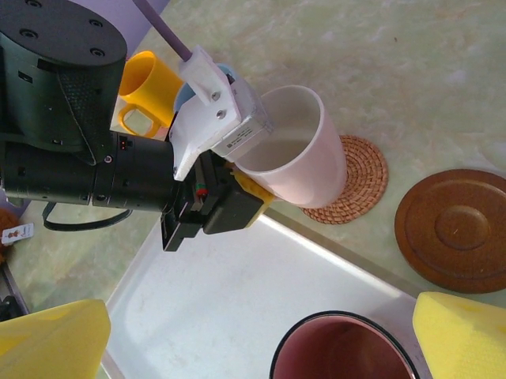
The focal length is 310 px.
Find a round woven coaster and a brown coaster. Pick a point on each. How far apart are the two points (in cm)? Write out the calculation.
Round woven coaster: at (366, 163), depth ≈ 33.3 cm
Brown coaster: at (451, 217), depth ≈ 27.5 cm
Offset across the image ≈ 7.8 cm
Depth offset = 33.3 − 27.5 = 5.8 cm
Straight-line distance = √(offset across the image² + depth offset²) = √(7.8² + 5.8²) = 9.7 cm
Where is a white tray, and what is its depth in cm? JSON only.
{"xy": [204, 311], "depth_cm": 36.2}
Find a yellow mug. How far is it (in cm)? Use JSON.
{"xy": [150, 86], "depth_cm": 43.1}
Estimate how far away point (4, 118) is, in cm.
15.7
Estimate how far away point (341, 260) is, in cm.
30.2
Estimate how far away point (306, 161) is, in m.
0.218
